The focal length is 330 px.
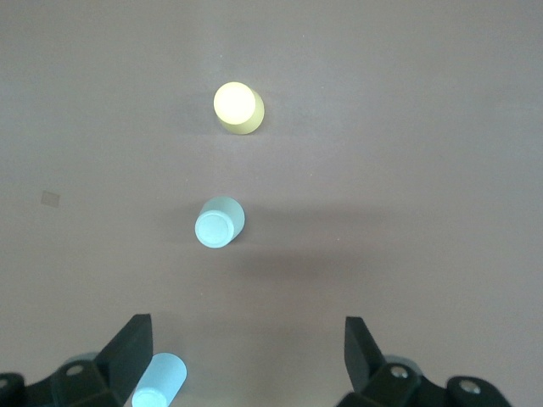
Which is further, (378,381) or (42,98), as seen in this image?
(42,98)

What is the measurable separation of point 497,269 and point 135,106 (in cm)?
66.5

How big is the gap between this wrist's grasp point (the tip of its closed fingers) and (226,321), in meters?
0.450

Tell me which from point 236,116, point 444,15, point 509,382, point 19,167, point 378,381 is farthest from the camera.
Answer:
point 509,382

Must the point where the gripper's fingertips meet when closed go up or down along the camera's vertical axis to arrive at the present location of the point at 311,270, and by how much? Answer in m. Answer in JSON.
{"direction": "down", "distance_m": 0.052}

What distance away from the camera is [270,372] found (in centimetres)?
59.7

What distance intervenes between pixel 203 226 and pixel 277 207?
0.449 feet

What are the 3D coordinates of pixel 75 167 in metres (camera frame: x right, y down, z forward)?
(-0.332, -0.062, 0.544)

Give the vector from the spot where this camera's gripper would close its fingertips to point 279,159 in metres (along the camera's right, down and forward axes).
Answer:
(0.020, -0.133, 0.373)

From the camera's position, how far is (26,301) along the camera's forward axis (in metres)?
0.583

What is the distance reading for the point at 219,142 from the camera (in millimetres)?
534

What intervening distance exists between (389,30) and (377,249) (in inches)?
13.73

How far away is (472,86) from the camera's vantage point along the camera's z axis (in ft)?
1.681

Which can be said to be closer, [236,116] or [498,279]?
[236,116]

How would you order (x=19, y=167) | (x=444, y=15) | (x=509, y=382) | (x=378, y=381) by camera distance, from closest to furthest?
1. (x=378, y=381)
2. (x=444, y=15)
3. (x=19, y=167)
4. (x=509, y=382)

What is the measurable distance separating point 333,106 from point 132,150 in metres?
0.335

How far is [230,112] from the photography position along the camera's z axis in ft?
1.458

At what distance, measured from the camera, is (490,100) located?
0.515 m

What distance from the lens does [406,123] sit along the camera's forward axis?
0.523 m

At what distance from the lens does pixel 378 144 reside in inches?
20.83

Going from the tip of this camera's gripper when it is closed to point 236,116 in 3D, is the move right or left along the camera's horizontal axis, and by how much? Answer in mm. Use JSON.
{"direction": "left", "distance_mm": 40}

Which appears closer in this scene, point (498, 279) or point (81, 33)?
point (81, 33)

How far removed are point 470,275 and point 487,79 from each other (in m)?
0.324

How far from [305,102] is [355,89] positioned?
81mm

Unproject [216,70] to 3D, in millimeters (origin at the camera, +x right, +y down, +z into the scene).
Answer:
(-90, -212, 516)

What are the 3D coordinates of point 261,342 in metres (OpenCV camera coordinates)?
(-0.021, 0.247, 0.587)

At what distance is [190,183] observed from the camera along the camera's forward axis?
54.5 cm
